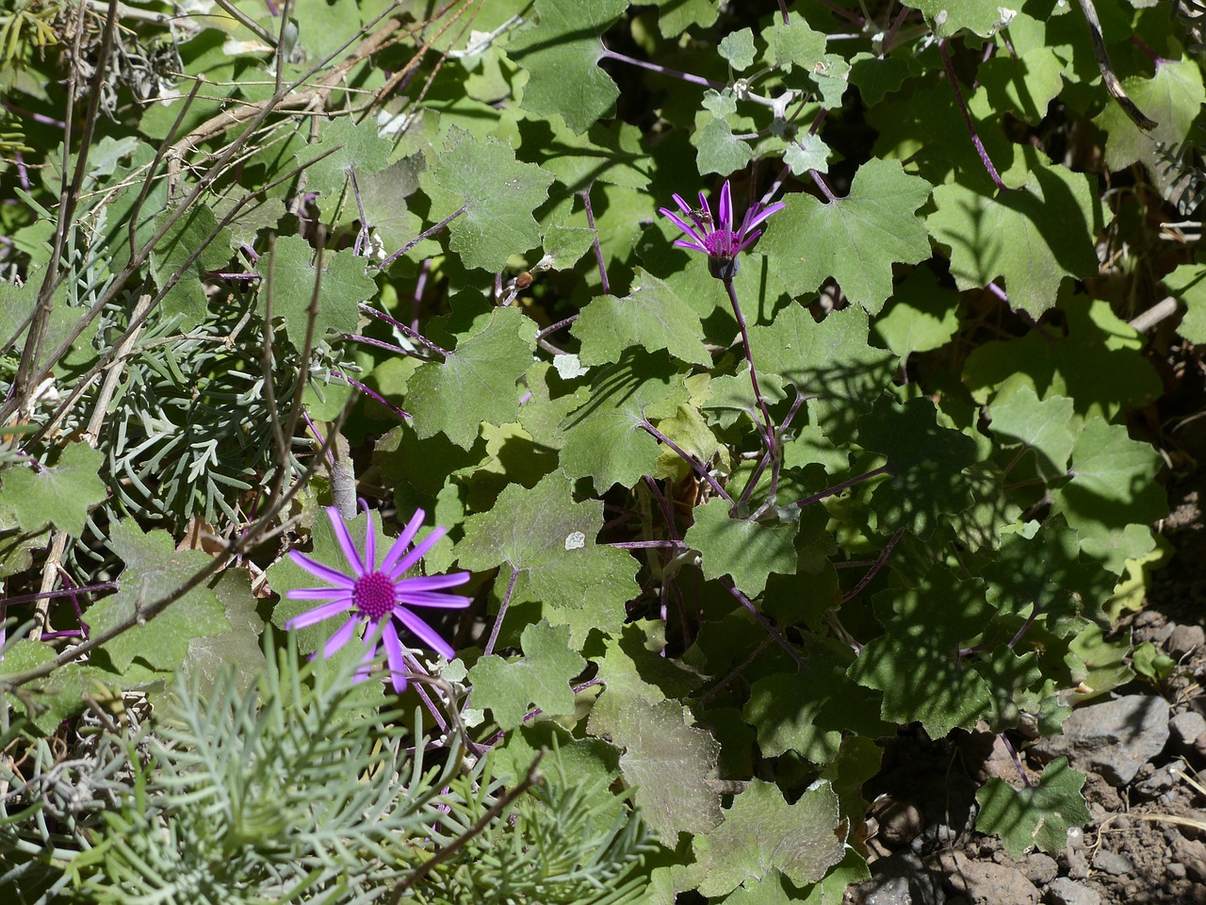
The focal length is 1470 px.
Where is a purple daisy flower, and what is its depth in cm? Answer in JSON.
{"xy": [379, 594], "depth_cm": 36.8}
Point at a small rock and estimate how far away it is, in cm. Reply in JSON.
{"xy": [1112, 736], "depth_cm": 47.0}
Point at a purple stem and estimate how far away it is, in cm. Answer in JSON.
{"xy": [754, 373], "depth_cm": 42.7}
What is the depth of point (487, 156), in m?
0.457
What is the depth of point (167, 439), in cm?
45.7
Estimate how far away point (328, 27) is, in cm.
51.5
